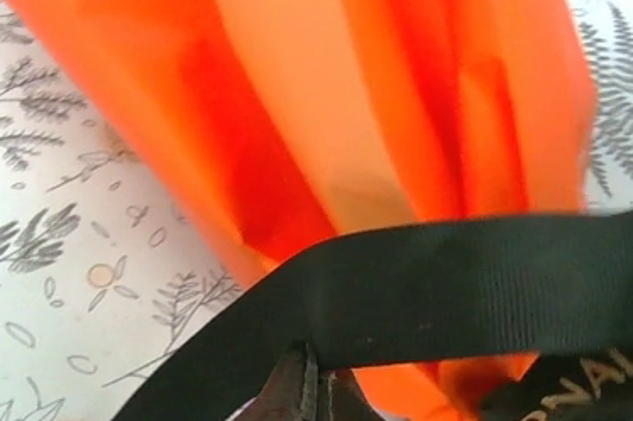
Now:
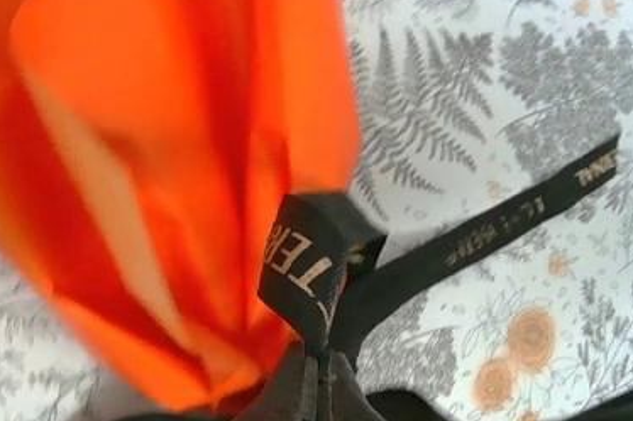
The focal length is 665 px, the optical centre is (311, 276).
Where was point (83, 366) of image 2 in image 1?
hidden
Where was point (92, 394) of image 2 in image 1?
hidden
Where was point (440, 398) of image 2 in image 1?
out of view
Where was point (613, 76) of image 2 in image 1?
out of view
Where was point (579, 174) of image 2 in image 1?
out of view
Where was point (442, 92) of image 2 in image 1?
out of view
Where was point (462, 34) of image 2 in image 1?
out of view
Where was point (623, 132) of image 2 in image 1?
out of view
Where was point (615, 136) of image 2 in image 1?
out of view
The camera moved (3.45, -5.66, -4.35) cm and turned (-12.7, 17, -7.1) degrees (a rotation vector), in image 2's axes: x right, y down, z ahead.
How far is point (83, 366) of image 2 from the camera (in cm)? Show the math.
Match in image 1: hidden, so can't triangulate
Depth ≈ 28.8 cm
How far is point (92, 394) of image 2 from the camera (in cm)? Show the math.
Match in image 1: hidden, so can't triangulate
Depth ≈ 28.9 cm
